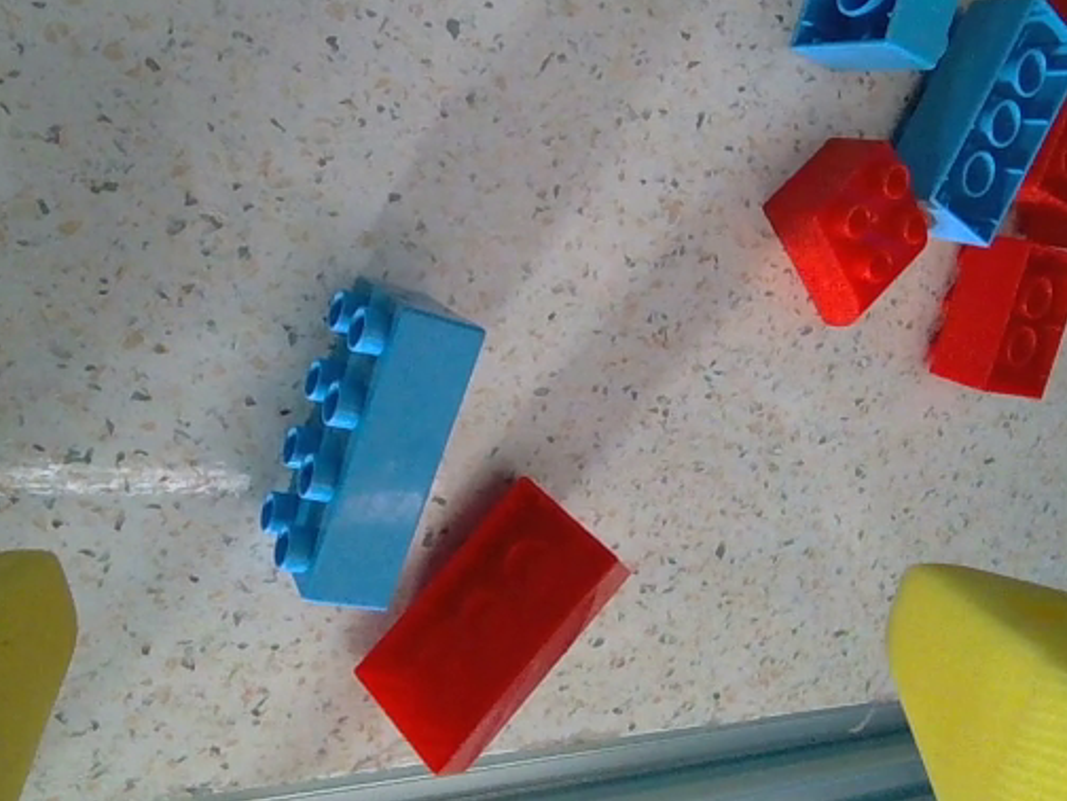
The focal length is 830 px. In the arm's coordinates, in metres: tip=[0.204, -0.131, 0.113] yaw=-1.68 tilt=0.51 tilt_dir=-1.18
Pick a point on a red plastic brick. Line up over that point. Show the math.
Red plastic brick: pixel (492, 624)
Where the gripper would land: (276, 357)
Offset right in the image ≈ 0.041 m
Offset up in the image ≈ -0.065 m
Image right, in the arm's axes = (cos(yaw), sin(yaw)) = (cos(-1.68), sin(-1.68)) = (-0.109, -0.994)
Image up, in the arm's axes = (-sin(yaw), cos(yaw)) = (0.994, -0.109)
Move = offset right × image right + offset up × image up = 0.041 × (-0.109, -0.994) + (-0.065) × (0.994, -0.109) = (-0.069, -0.034) m
New position = tip + move = (0.204, -0.131) + (-0.069, -0.034) = (0.135, -0.165) m
Distance to move = √((-0.069)² + (-0.034)²) = 0.077 m
Lined up already (within 0.02 m)? 0.077 ≥ 0.02, so no
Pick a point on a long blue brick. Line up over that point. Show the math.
Long blue brick: pixel (970, 136)
Where the gripper would land: (276, 357)
Offset right in the image ≈ 0.197 m
Offset up in the image ≈ 0.046 m
Image right, in the arm's axes = (cos(yaw), sin(yaw)) = (cos(-1.68), sin(-1.68)) = (-0.109, -0.994)
Image up, in the arm's axes = (-sin(yaw), cos(yaw)) = (0.994, -0.109)
Move = offset right × image right + offset up × image up = 0.197 × (-0.109, -0.994) + 0.046 × (0.994, -0.109) = (0.024, -0.201) m
New position = tip + move = (0.204, -0.131) + (0.024, -0.201) = (0.228, -0.332) m
Distance to move = √(0.024² + (-0.201)²) = 0.202 m
Lined up already (within 0.02 m)? 0.202 ≥ 0.02, so no
